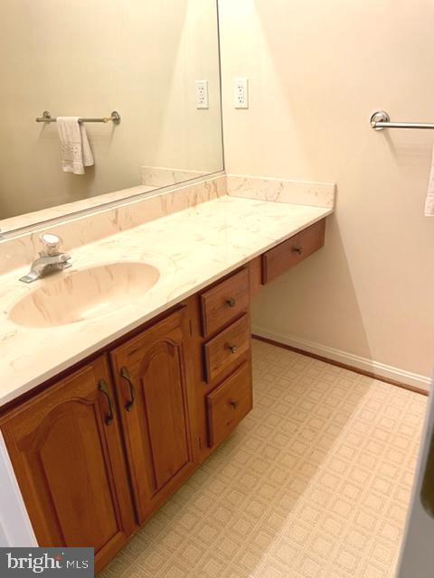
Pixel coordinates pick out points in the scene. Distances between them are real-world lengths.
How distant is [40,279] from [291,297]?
1.27 metres

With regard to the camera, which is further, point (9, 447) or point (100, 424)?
point (100, 424)

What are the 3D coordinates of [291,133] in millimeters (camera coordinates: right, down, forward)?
(314, -657, 1833)

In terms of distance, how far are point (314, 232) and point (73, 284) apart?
1.01 meters

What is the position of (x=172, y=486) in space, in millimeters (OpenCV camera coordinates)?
(-137, 605, 1333)

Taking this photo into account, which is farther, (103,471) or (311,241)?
(311,241)

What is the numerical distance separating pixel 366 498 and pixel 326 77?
5.03ft

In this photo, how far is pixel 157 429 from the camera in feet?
3.97

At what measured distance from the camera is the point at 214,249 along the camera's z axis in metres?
1.43

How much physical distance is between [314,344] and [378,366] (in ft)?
1.05

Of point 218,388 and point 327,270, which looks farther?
point 327,270

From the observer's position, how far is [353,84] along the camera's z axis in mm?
1625

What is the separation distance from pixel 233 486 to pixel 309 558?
0.34 metres

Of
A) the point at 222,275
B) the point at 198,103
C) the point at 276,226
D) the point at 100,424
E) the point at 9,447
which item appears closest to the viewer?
the point at 9,447

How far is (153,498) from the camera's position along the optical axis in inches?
49.9

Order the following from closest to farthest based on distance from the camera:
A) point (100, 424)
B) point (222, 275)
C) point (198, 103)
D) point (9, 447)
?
point (9, 447) → point (100, 424) → point (222, 275) → point (198, 103)

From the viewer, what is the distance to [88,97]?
5.00ft

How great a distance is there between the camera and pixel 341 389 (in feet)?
6.48

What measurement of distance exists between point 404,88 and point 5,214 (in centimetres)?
141

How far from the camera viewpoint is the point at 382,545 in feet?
4.28

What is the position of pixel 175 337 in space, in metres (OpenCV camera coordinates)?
(-0.11, 0.13, 1.19)

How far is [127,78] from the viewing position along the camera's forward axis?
1.68 meters

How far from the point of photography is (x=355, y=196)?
1.78 m
